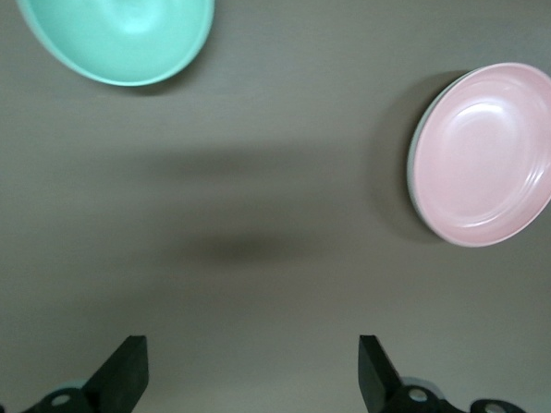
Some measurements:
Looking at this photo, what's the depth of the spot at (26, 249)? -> Estimated at 35.2 cm.
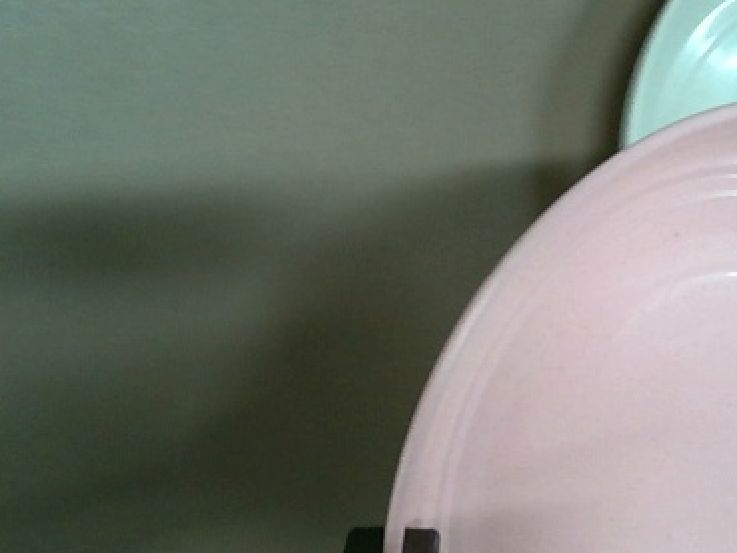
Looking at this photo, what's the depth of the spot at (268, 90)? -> Estimated at 25.9 cm.
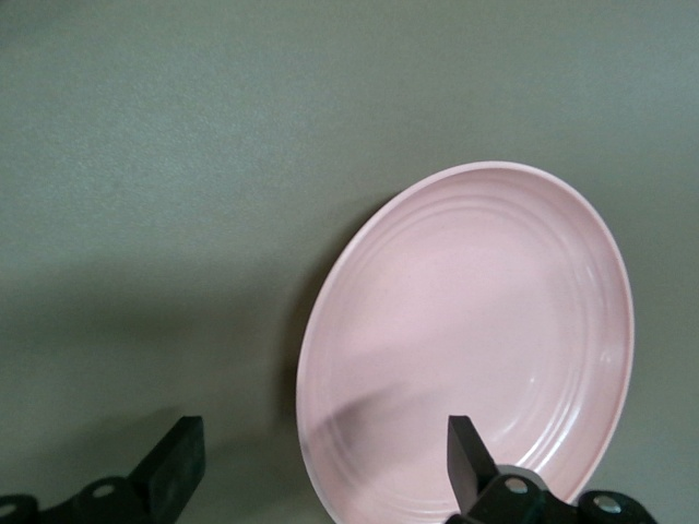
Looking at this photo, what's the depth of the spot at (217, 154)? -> Estimated at 17.1 cm.
